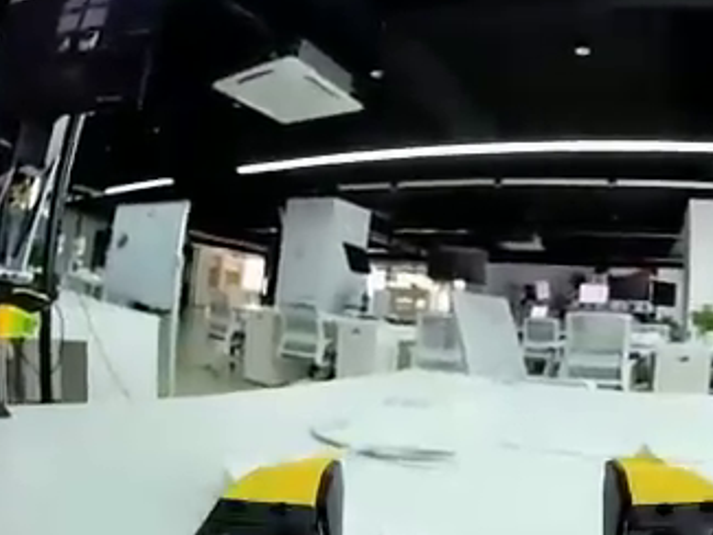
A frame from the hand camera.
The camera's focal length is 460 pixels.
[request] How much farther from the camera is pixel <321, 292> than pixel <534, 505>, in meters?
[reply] 5.73 m
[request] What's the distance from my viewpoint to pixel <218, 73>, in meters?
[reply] 3.32 m
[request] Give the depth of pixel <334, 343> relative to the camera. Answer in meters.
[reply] 4.14 m
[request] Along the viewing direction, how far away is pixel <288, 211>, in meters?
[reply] 6.41 m
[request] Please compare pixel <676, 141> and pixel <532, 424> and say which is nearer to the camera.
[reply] pixel <532, 424>
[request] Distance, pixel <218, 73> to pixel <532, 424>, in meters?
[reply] 3.47 m
